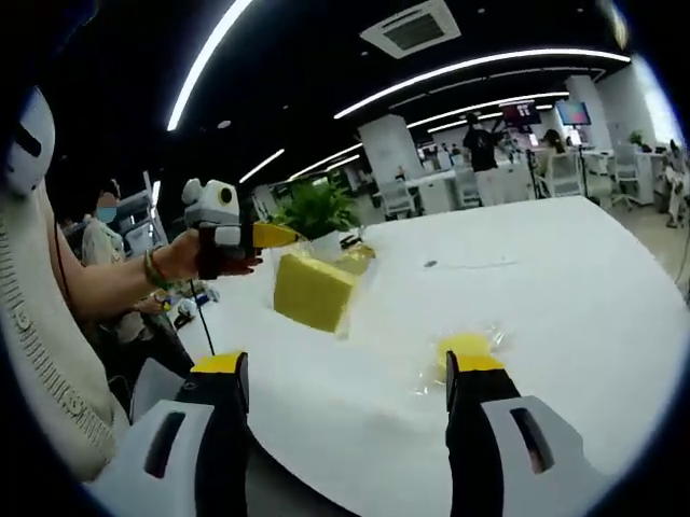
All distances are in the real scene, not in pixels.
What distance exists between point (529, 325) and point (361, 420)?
0.995 ft

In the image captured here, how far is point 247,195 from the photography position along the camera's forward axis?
5.443 m

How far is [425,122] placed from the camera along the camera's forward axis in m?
4.717

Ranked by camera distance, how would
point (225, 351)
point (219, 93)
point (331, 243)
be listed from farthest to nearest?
1. point (219, 93)
2. point (331, 243)
3. point (225, 351)

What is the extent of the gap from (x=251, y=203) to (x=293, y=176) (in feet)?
4.250

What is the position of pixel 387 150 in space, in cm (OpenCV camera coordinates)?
(98.7, -252.8, 503.3)

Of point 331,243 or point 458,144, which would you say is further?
point 458,144

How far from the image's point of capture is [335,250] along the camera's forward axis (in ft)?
3.007

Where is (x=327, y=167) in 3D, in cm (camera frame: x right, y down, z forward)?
(-46.9, -210.7, 519.6)

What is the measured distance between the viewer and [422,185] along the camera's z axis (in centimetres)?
310.7

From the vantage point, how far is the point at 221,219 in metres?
0.284

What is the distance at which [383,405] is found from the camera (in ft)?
0.874

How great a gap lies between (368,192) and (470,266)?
195.84 inches

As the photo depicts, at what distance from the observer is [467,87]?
3838 millimetres

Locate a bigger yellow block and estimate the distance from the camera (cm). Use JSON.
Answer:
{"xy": [313, 291], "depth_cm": 23.7}

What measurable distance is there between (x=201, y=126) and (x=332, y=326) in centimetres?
383.5

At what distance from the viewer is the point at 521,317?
29.9cm

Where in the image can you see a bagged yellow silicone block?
[470, 350]

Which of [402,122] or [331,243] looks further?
[402,122]
